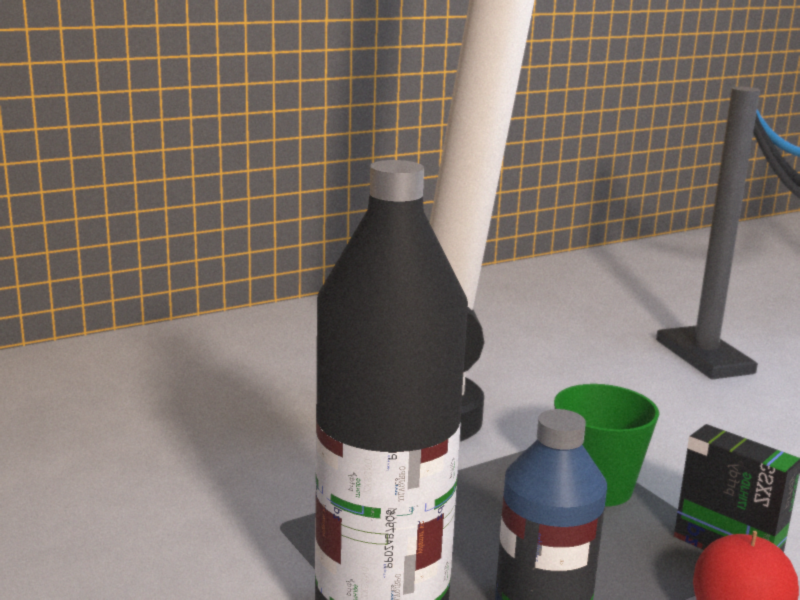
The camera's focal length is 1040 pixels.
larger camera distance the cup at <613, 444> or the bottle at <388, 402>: The cup.
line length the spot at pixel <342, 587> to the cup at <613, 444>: 269 mm.
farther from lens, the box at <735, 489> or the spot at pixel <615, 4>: The spot at pixel <615, 4>.
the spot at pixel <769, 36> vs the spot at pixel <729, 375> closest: The spot at pixel <729, 375>.
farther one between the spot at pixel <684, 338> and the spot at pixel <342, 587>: The spot at pixel <684, 338>.
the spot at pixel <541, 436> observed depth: 661 mm.
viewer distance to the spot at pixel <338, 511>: 621 mm.
